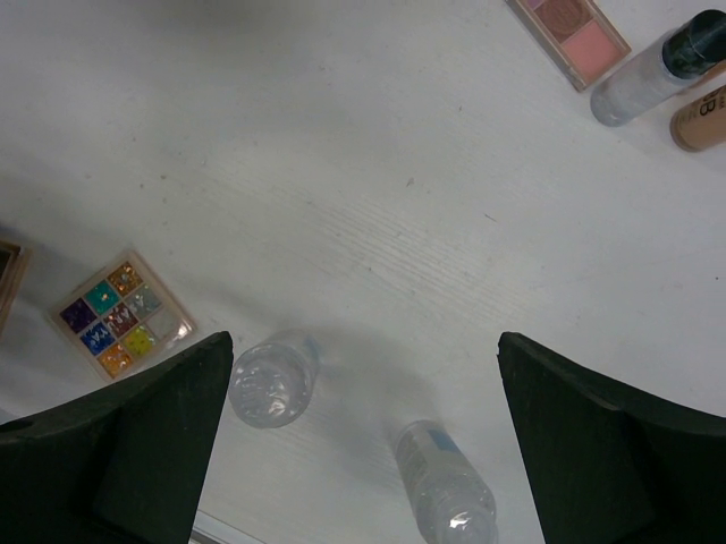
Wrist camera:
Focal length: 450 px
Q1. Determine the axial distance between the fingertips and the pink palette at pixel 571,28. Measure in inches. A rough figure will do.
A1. 10 in

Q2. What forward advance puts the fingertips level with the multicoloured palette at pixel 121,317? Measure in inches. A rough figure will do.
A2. 4 in

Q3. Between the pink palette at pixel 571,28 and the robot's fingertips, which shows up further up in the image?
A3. the pink palette at pixel 571,28

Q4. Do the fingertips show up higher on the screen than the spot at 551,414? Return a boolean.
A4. true

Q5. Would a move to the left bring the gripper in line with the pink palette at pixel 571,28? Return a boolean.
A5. false

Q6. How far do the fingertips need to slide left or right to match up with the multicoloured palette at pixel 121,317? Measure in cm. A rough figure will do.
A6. left 16 cm

